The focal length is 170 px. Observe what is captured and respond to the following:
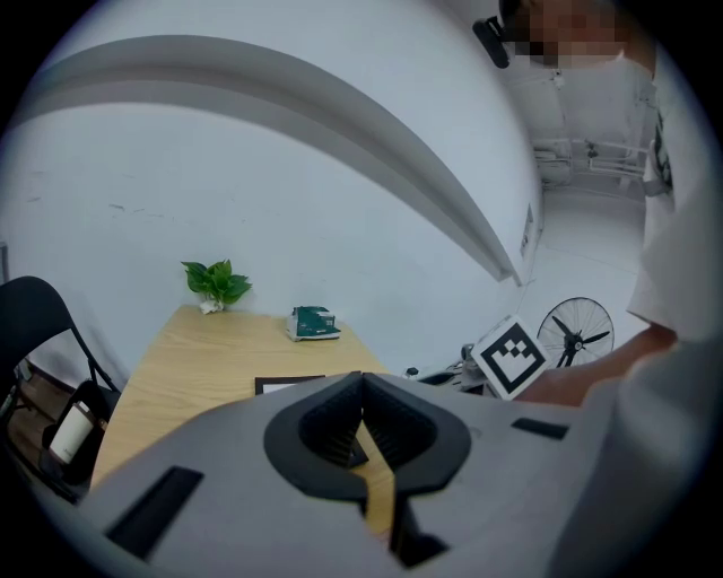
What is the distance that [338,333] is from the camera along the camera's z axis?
0.574 metres

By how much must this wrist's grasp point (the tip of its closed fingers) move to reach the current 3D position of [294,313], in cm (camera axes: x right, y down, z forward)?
(-21.9, 2.3, 39.9)

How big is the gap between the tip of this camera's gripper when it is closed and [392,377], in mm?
18

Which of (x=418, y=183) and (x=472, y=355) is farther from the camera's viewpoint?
(x=418, y=183)

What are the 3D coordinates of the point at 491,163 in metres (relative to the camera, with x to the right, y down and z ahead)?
(0.770, -0.747, 0.723)

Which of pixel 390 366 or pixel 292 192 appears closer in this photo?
pixel 292 192

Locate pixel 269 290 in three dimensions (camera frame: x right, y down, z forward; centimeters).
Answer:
(-32.4, 0.6, 55.6)

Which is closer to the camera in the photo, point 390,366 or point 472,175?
point 472,175

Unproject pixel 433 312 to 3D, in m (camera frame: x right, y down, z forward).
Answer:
(0.477, 0.155, 1.083)

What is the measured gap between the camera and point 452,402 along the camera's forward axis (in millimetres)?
65

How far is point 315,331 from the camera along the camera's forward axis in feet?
1.668

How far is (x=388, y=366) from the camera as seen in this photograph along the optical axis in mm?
1034

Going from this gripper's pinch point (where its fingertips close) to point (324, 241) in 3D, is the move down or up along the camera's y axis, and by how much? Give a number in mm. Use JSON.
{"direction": "up", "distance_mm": 228}

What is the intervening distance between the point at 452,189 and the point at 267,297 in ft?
3.042

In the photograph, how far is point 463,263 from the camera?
109.4 centimetres

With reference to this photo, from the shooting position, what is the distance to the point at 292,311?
619mm

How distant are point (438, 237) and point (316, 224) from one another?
67.1 cm

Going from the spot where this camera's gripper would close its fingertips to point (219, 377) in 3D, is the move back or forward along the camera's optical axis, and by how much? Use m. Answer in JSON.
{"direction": "forward", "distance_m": 0.150}

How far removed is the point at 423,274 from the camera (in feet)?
2.989

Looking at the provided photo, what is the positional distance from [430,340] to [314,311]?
974 millimetres

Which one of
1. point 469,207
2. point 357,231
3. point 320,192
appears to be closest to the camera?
point 320,192

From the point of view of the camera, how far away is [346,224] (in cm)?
61.4

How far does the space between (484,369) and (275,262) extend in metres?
0.599

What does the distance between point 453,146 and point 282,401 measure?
0.911 metres

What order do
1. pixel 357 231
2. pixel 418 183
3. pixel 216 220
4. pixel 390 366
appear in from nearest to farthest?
pixel 216 220
pixel 357 231
pixel 418 183
pixel 390 366

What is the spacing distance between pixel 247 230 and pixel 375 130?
22.38 inches

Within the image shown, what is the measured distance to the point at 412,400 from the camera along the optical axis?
2.78 inches
